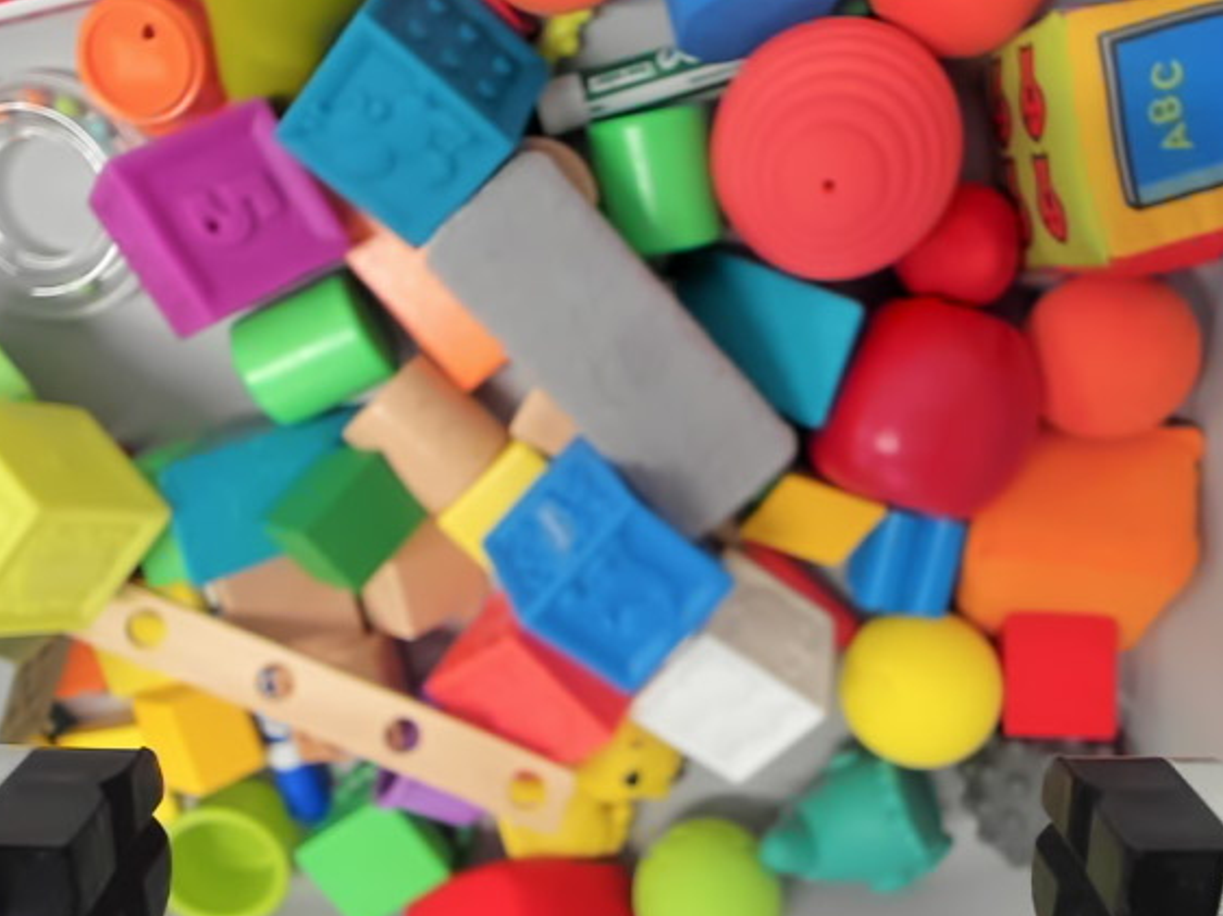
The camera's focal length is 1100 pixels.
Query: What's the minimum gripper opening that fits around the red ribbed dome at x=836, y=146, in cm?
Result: It's about 7.8 cm across.
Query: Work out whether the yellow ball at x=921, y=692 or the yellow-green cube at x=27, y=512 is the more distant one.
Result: The yellow ball, I'd say.
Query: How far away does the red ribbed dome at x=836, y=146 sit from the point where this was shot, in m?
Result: 0.323 m from the camera.
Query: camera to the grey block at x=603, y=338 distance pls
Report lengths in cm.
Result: About 34.4 cm from the camera.
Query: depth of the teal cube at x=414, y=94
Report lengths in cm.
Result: I'd say 31.6 cm.
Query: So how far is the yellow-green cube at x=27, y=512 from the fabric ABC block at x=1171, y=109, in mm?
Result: Approximately 355 mm.
